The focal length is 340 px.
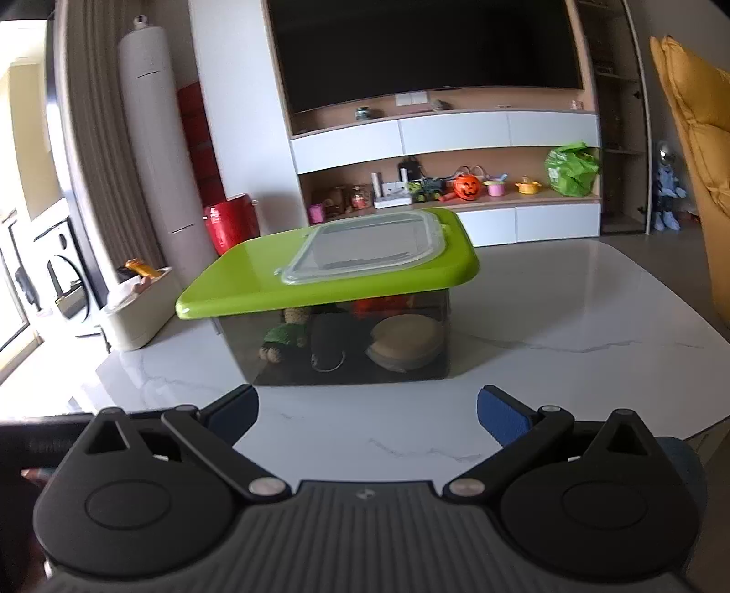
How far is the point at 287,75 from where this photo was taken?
58.06 inches

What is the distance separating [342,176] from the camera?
1929 mm

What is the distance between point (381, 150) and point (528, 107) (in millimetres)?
884

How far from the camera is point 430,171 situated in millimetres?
1889

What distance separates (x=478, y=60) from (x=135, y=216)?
2.08 m

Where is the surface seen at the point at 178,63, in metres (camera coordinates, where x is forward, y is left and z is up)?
(1.401, 1.158, 1.504)

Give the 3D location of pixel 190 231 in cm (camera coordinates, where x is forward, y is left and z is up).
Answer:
(180.5, 107.6, 48.2)

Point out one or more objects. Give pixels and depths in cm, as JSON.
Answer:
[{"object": "box", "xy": [347, 342], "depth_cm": 35.9}]

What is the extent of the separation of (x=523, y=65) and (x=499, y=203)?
32.60 inches

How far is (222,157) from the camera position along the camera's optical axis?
64.64 inches

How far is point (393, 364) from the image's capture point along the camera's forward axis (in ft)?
1.22

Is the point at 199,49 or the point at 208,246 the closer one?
the point at 199,49

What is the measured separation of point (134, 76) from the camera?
115.4cm

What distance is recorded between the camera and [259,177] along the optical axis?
1.70 meters

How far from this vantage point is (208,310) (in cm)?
33.9

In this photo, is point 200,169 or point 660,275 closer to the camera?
point 660,275

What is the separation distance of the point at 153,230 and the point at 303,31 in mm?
1440

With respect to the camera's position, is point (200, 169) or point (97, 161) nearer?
point (97, 161)
